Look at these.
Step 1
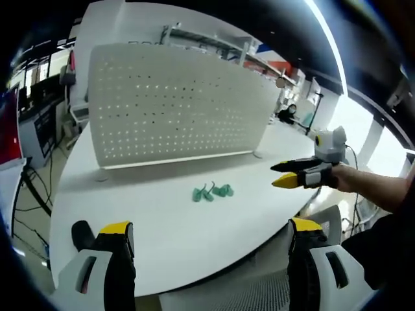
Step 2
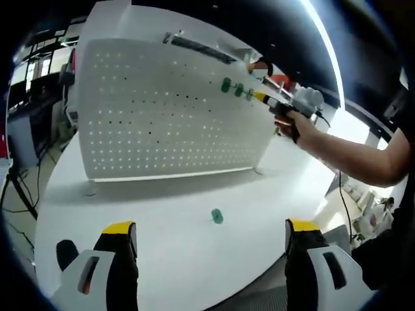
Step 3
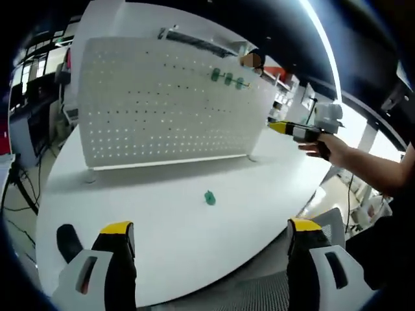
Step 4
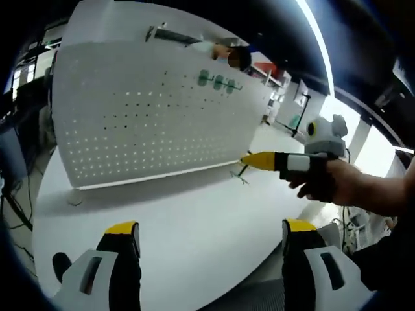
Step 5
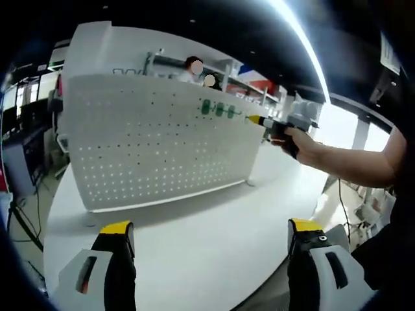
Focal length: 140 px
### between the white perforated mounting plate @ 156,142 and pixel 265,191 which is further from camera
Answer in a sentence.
Pixel 265,191 is deeper.

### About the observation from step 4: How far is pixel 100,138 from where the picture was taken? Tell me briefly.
Depth: 24.2 cm.

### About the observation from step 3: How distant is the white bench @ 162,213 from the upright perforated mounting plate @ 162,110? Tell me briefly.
About 26.6 cm apart.

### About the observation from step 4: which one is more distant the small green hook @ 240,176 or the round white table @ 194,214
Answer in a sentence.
The small green hook is farther.

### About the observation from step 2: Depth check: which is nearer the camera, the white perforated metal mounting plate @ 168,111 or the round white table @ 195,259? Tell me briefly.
Should be the round white table.

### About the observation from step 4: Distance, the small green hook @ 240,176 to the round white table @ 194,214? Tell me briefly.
About 27.8 cm, straight-line.

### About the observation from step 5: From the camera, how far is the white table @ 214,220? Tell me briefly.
40.2 cm, roughly.

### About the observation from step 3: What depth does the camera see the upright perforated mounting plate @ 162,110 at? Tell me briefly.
Looks like 34.1 cm.

